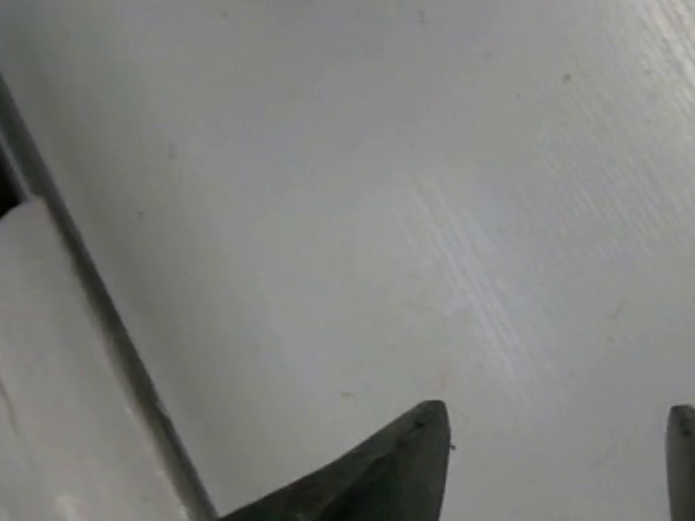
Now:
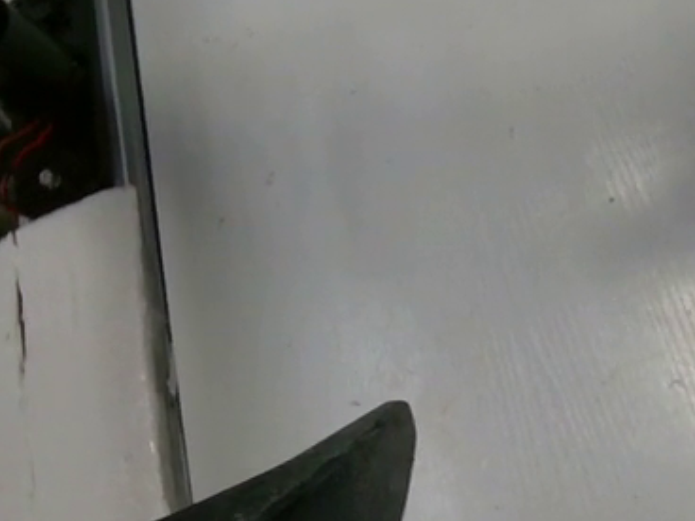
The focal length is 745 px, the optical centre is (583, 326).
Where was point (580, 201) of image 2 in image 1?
[528, 87]
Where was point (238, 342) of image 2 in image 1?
[207, 349]
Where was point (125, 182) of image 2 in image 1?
[27, 193]
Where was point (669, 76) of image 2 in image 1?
out of view
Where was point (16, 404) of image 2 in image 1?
[25, 459]
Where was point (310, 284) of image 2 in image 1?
[257, 266]
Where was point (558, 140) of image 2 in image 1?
[480, 11]
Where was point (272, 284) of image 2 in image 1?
[218, 275]
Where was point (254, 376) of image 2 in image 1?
[235, 383]
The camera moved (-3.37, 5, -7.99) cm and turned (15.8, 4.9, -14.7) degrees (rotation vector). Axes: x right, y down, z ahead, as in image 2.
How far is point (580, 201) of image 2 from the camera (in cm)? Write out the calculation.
Match in image 1: (528, 87)
Lens distortion: small
Corrected for the turn = (528, 87) rotated by (-15.8, -4.9, 14.7) degrees = (502, 284)
Parallax in y = 284 - 201 = 83 px
Pixels from centre = 284 - 326 = -42 px
Depth = (focal length * move down - pixels from centre * move ahead) / parallax = (745 * 5 - (-42) * (-7.99)) / 83 = (3725 - 335.58) / 83 = 3389.42 / 83 = 40.8 cm
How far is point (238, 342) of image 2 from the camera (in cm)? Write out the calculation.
Match in image 1: (207, 349)
Lens distortion: small
Corrected for the turn = (207, 349) rotated by (-15.8, -4.9, 14.7) degrees = (90, 450)
Parallax in x = 90 - 238 = -148 px
Pixels from centre = 90 - 583 = -493 px
Depth = (focal length * move right - pixels from centre * move ahead) / parallax = (745 * (-3.37) - (-493) * (-7.99)) / (-148) = (-2510.65 - 3939.07) / (-148) = -6449.72 / (-148) = 43.6 cm
